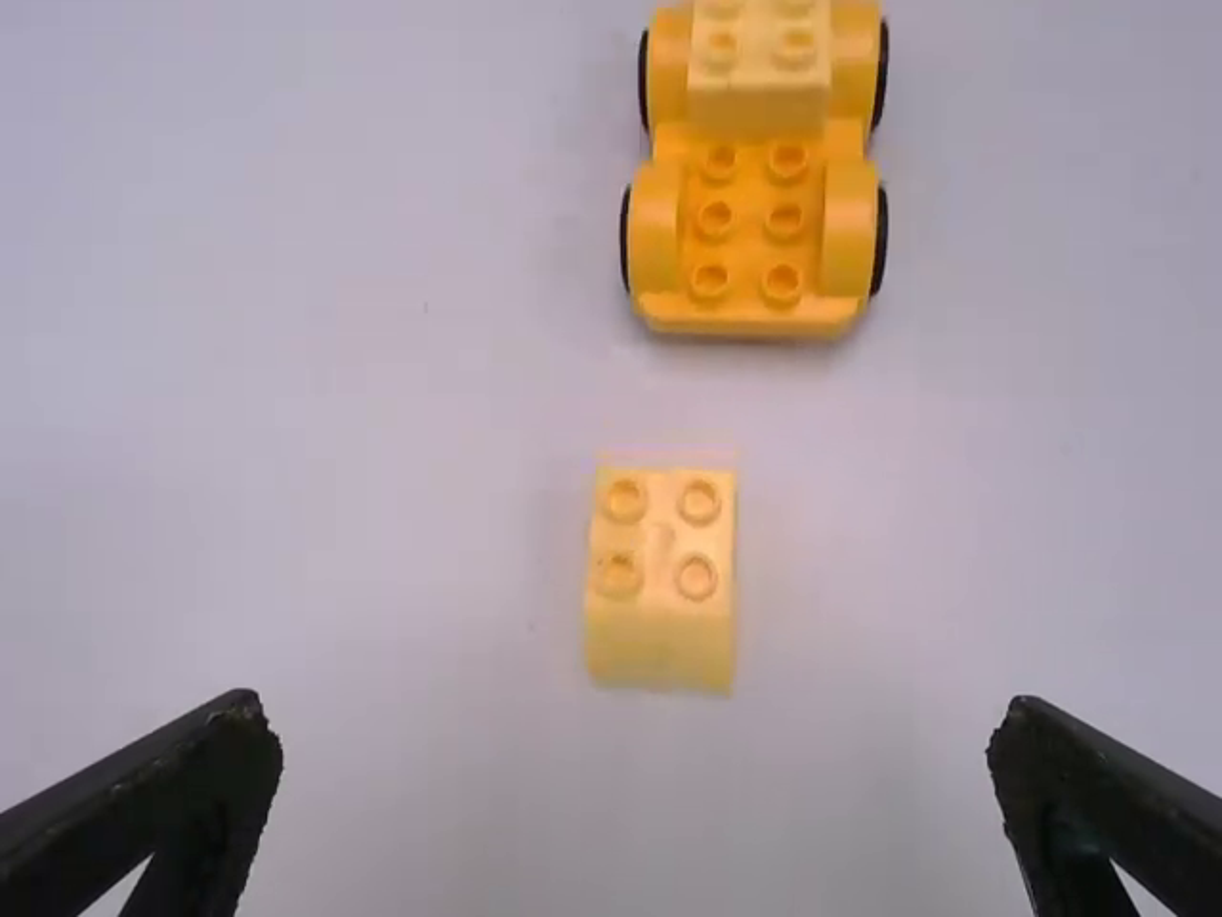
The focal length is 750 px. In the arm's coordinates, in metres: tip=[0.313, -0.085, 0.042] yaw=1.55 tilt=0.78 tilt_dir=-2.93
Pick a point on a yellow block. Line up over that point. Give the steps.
Yellow block: pixel (659, 606)
Where the gripper would land: (709, 717)
Error right in the picture ≈ -0.006 m
Error up in the picture ≈ 0.022 m
Picture right, in the arm's axes = (cos(yaw), sin(yaw)) = (cos(1.55), sin(1.55)) = (0.021, 1.000)
Picture up, in the arm's axes = (-sin(yaw), cos(yaw)) = (-1.000, 0.021)
Move = error right × picture right + error up × picture up = -0.006 × (0.021, 1.000) + 0.022 × (-1.000, 0.021) = (-0.022, -0.006) m
Goal = tip + move = (0.313, -0.085) + (-0.022, -0.006) = (0.291, -0.091) m
Length of the move = √((-0.022)² + (-0.006)²) = 0.023 m
Lined up already (within 0.02 m)? 0.023 ≥ 0.02, so no
